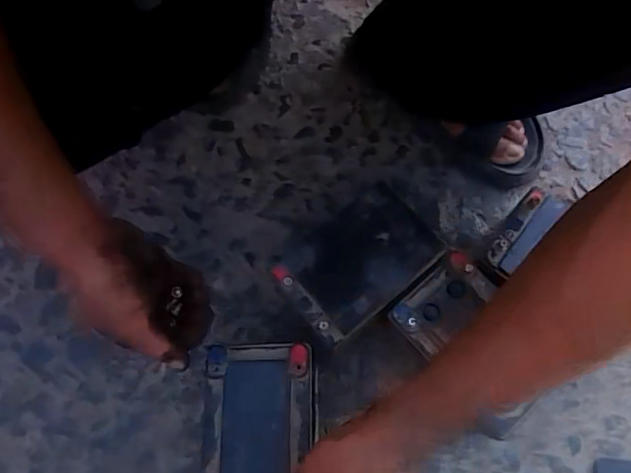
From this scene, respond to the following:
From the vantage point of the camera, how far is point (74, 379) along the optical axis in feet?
1.846

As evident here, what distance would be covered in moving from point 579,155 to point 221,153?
17.61 inches

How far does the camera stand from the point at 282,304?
576 mm

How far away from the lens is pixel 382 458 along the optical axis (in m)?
0.319

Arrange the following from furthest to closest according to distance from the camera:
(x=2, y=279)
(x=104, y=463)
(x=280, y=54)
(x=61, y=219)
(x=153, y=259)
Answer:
(x=280, y=54) > (x=2, y=279) > (x=104, y=463) > (x=153, y=259) > (x=61, y=219)

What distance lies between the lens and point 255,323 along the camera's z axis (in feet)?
1.878

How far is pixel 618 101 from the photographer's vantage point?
24.83 inches

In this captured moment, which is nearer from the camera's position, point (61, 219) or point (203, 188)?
point (61, 219)

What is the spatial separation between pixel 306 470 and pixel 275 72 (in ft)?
1.617

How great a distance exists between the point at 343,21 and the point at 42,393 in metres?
0.584

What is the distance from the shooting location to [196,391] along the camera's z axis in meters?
0.553

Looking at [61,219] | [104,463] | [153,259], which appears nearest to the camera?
[61,219]

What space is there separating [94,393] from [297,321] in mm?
228

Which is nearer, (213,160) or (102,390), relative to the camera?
(102,390)

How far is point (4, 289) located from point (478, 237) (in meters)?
0.552

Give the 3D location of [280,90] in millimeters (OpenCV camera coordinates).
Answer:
(-45, -190, 653)

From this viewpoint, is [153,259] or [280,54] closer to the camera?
[153,259]

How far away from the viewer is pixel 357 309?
472 mm

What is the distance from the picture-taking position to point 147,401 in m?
0.556

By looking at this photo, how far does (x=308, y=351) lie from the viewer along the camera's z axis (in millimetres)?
465

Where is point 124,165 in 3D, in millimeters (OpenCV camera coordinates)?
(-237, -89, 640)

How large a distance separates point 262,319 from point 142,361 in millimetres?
138

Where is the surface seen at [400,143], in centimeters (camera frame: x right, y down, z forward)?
(10.7, -11.5, 62.0)
